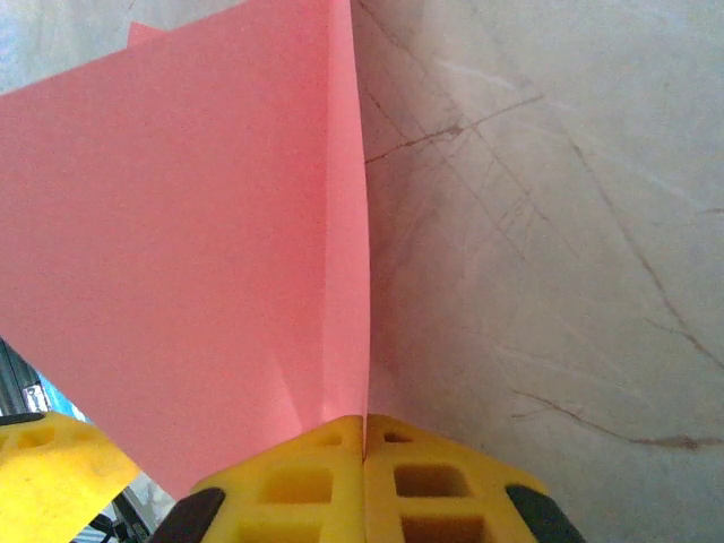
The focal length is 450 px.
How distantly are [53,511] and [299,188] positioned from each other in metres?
0.138

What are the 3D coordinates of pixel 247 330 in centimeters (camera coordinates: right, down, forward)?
(-2.7, 1.4, 11.0)

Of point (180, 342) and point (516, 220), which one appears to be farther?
point (180, 342)

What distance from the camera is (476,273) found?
0.245 feet

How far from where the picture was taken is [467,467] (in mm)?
68

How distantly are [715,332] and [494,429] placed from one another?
1.56 inches

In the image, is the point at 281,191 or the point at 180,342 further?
the point at 180,342

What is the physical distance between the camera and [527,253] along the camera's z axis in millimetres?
67

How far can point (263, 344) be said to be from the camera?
109 mm

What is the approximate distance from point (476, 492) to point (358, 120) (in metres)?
0.066

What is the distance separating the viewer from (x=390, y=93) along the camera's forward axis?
77mm

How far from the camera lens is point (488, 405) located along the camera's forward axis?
80 mm

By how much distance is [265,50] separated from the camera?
91 mm

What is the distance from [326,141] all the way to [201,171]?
1.34 inches

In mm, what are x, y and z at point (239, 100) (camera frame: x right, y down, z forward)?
(-26, -38, 96)

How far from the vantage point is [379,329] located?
96mm

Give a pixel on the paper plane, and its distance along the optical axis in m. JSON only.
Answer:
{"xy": [192, 260], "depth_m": 0.111}
